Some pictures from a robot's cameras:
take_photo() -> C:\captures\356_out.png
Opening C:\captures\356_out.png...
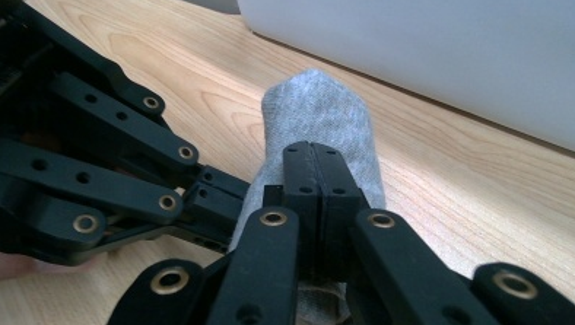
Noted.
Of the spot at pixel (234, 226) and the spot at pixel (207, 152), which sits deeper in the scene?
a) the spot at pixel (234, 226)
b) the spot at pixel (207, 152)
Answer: b
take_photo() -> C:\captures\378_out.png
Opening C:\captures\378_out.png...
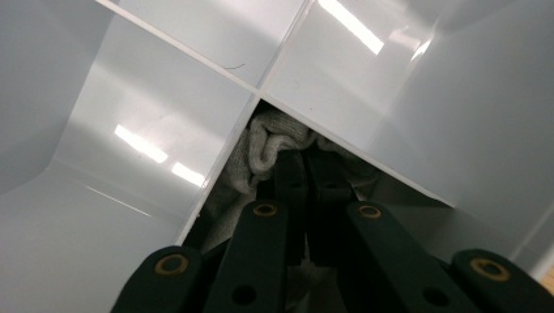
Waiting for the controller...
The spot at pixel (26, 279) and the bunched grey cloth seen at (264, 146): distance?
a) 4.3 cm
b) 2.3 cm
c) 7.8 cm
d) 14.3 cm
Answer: c
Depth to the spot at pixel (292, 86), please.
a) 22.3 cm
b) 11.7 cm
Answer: b
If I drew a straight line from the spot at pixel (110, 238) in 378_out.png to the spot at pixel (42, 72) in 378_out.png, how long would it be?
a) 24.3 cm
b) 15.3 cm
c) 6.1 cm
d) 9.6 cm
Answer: c
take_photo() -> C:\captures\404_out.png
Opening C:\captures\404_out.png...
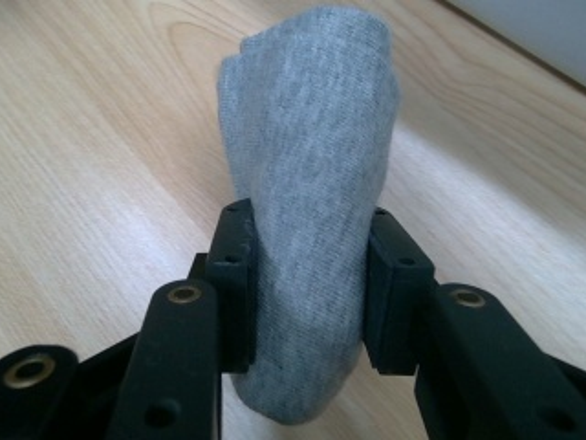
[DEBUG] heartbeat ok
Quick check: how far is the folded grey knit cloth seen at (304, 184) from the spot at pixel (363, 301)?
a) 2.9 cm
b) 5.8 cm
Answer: a
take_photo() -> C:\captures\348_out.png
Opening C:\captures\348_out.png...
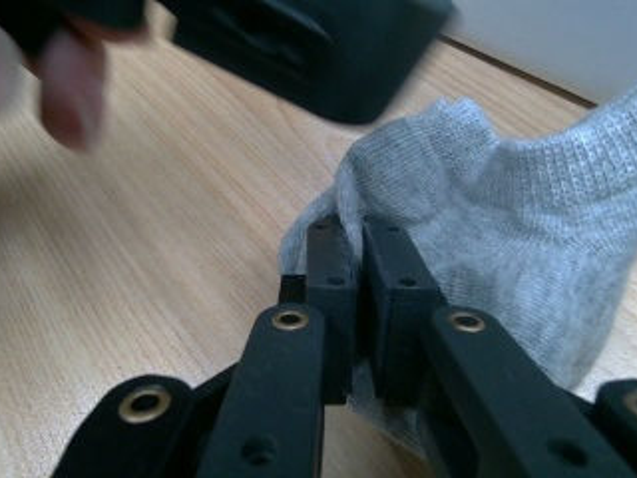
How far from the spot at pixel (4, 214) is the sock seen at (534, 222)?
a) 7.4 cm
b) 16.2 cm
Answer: b
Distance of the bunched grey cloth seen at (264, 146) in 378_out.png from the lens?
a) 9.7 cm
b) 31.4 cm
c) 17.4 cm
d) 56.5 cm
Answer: a
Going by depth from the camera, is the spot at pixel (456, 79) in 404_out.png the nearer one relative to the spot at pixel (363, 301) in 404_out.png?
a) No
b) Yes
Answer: a
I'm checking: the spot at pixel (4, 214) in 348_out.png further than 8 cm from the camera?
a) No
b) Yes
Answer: b
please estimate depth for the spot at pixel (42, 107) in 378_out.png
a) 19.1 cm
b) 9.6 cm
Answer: b
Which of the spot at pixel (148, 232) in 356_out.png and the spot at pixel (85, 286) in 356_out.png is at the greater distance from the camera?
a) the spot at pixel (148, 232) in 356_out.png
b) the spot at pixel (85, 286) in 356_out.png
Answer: b
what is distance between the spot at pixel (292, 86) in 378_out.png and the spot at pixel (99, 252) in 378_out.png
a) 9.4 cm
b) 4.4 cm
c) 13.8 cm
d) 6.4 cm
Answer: a
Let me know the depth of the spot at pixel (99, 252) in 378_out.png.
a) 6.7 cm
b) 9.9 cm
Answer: b
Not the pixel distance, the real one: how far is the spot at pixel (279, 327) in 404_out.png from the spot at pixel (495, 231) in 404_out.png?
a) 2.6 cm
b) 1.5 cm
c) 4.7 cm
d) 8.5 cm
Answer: d
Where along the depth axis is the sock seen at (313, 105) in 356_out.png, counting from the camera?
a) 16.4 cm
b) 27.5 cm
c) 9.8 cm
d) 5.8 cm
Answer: c
